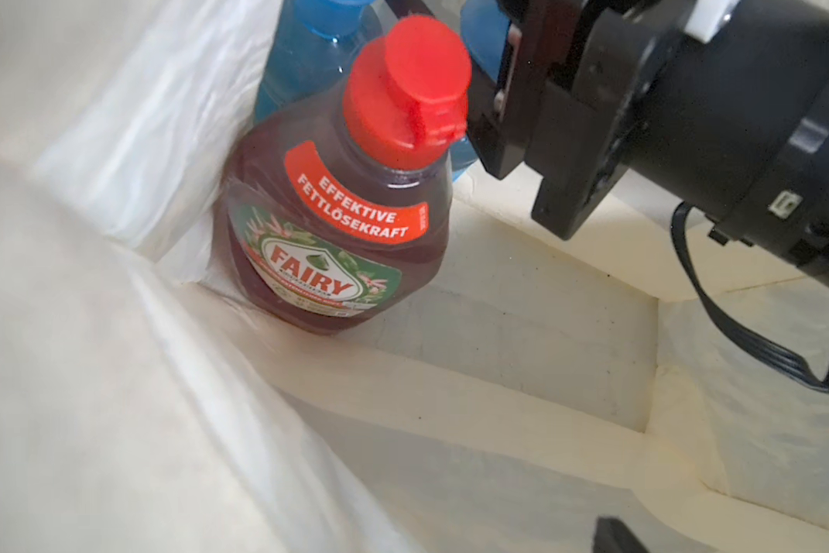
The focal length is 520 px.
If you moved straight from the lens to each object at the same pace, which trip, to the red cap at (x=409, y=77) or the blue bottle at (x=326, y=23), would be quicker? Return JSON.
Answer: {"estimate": "the red cap"}
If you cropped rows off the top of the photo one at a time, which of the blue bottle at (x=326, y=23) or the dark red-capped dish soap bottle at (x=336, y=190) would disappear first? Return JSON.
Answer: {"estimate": "the blue bottle"}
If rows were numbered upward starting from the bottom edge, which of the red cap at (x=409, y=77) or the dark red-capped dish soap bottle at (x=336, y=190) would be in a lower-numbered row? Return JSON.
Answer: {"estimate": "the dark red-capped dish soap bottle"}
